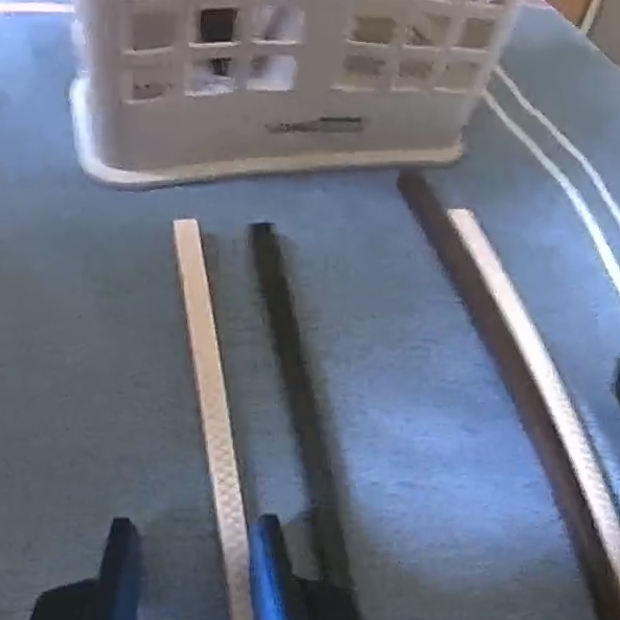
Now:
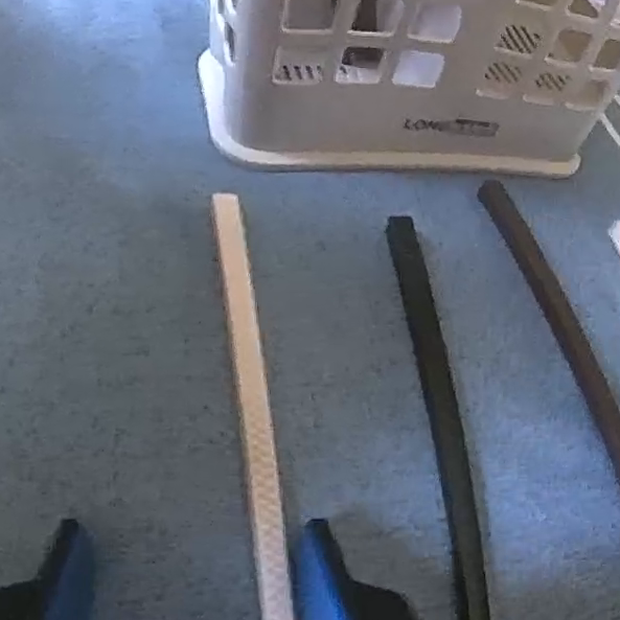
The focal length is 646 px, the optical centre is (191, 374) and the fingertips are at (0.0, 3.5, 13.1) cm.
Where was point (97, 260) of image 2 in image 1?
out of view
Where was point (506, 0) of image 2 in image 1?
out of view
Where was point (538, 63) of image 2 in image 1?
[398, 51]
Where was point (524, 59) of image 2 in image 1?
[381, 49]
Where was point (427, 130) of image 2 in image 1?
[291, 132]
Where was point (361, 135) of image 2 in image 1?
[224, 145]
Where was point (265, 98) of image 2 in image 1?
[119, 120]
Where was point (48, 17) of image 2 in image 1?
out of view
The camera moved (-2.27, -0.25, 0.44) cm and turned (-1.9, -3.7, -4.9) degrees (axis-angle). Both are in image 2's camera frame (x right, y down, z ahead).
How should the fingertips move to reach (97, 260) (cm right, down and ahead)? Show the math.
In image 1: out of view, so can't triangulate
Estimated depth ≈ 15.7 cm
Right of the camera = (x - centre x) * depth / focal length = (97 - 191) * 15.7 / 646 = -2.3 cm
Down from the camera = (y - centre y) * depth / focal length = (260 - 374) * 15.7 / 646 = -2.8 cm
From the fingertips = (right, down, depth) - fingertips = (-2.3, -2.8, 15.7) - (0.0, 3.5, 13.1) = (-2.3, -6.3, 2.6) cm
Between the fingers? no
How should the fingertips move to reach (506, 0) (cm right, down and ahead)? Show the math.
In image 1: out of view, so can't triangulate
Estimated depth ≈ 13.2 cm
Right of the camera ≈ 8.2 cm
Down from the camera ≈ -9.7 cm
From the fingertips = (right, down, depth) - fingertips = (8.2, -9.7, 13.2) - (0.0, 3.5, 13.1) = (8.2, -13.2, 0.1) cm
Between the fingers? no
